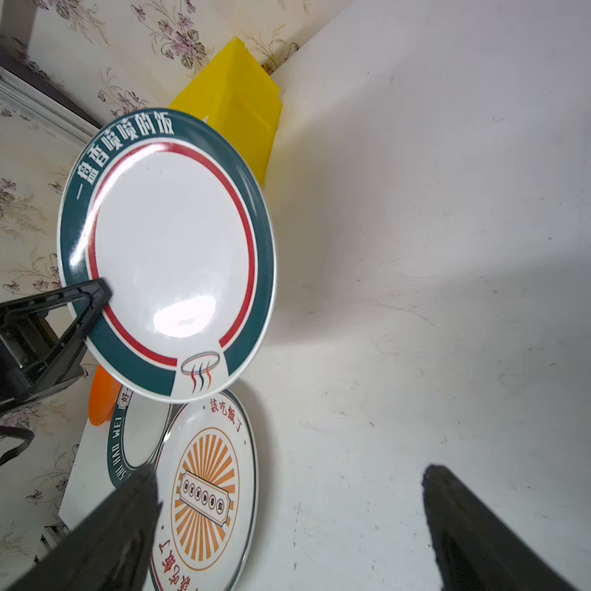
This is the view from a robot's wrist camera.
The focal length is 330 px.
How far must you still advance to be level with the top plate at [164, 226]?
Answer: About 6.4 inches.
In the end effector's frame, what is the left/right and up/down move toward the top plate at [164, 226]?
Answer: It's 3.2 inches left and 0.9 inches up in the gripper's frame.
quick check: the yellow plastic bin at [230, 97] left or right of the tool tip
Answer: Left, that's it.
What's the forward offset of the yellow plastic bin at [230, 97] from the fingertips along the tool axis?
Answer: 15.5 inches or so.
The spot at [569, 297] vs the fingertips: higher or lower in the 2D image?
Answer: In the 2D image, the spot at [569, 297] appears higher than the fingertips.
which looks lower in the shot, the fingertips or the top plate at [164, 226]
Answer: In the shot, the fingertips appear lower than the top plate at [164, 226].
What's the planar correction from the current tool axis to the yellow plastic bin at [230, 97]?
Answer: Go 2.5 inches left and 4.1 inches up.
